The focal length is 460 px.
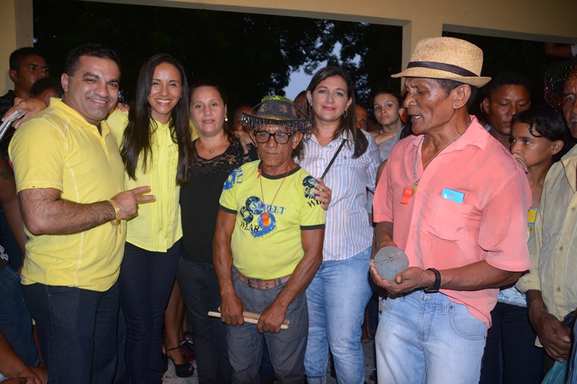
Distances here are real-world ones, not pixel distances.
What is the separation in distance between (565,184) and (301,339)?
1.97 m

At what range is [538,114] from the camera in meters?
3.19

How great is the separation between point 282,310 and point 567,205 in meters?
1.87

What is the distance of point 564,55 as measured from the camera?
6.04 m

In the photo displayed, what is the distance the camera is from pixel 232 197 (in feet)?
10.7

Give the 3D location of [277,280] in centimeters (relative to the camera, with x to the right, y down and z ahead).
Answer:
(-8, 61, 316)

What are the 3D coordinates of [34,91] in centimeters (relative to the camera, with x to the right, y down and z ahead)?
(-239, -95, 434)

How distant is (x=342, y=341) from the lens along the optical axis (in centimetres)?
337

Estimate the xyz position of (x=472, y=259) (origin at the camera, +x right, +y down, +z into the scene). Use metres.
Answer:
(0.93, 0.34, 2.35)

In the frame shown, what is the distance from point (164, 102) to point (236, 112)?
2.77 m

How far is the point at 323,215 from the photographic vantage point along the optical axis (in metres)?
3.17

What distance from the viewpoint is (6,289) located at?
3.09 meters

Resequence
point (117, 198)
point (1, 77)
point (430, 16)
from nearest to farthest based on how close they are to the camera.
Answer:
point (117, 198) < point (1, 77) < point (430, 16)

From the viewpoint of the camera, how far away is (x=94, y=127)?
9.71 ft

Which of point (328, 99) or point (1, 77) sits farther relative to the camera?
point (1, 77)

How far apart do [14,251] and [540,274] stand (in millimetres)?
4214

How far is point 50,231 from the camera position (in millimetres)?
2557

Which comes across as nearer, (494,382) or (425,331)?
(425,331)

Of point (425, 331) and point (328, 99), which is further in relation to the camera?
point (328, 99)

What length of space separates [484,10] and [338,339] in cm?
517

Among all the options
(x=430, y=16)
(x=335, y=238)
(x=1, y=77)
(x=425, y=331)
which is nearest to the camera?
(x=425, y=331)

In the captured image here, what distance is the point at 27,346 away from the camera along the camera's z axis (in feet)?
10.5

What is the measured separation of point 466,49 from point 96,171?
224 centimetres
